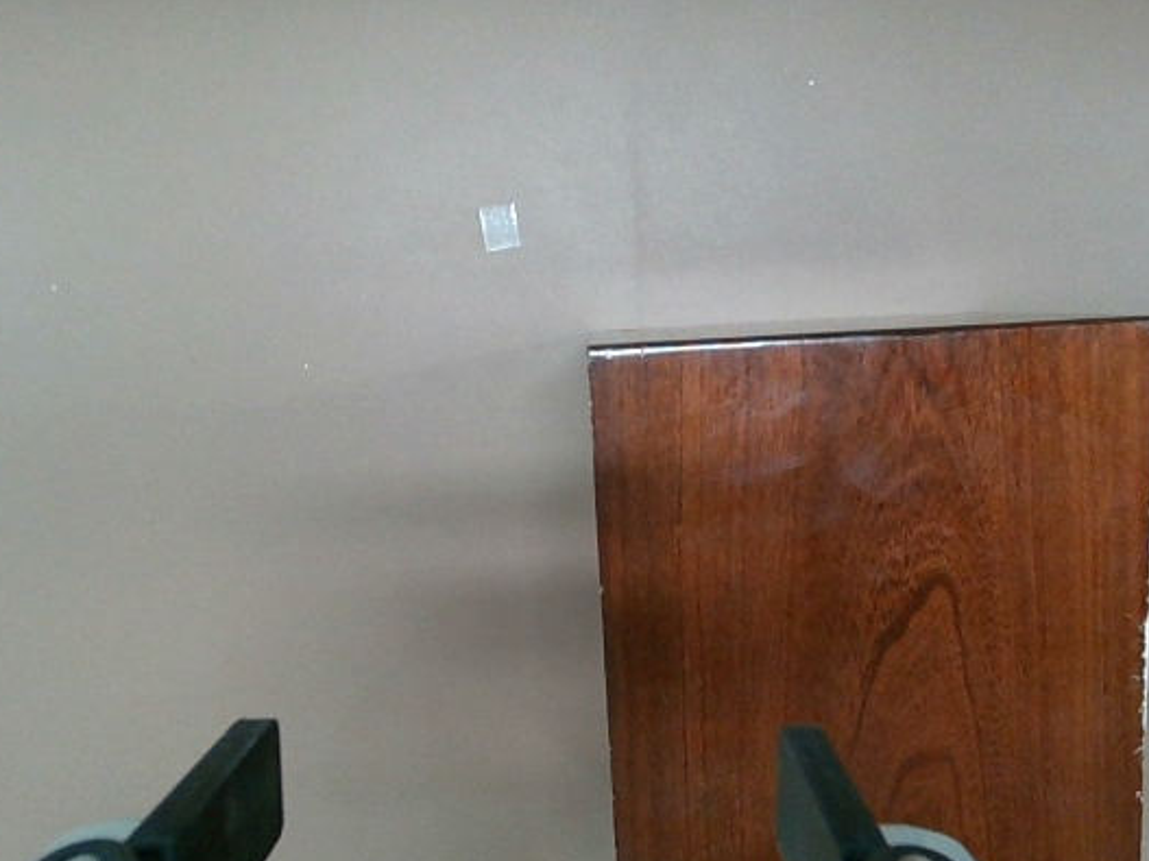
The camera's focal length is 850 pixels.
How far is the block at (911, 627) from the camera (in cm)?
39.8
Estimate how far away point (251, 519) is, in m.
0.601
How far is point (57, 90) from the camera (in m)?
0.561
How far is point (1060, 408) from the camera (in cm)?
37.9
